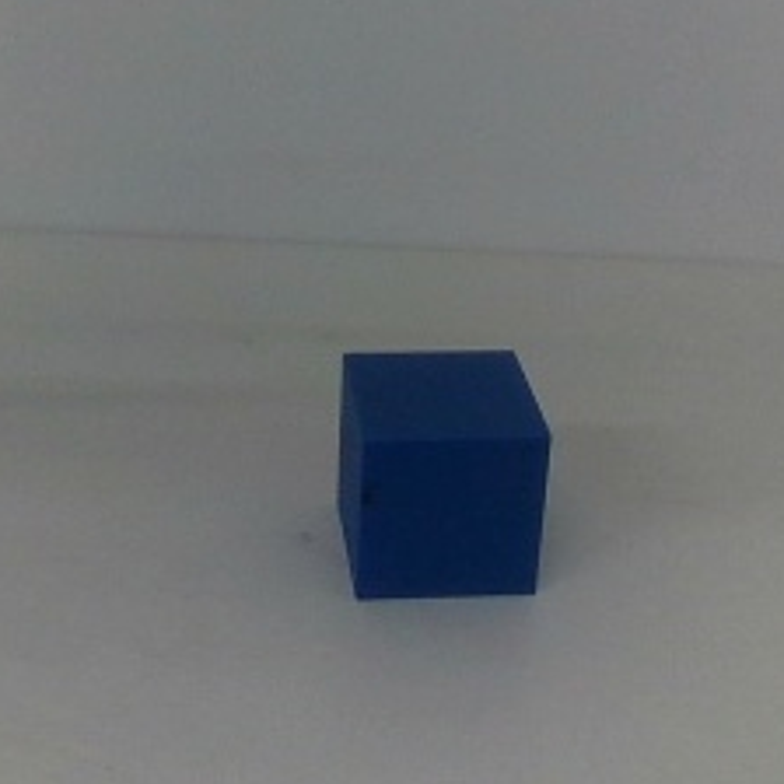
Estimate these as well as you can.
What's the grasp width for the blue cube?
Approximately 55 millimeters
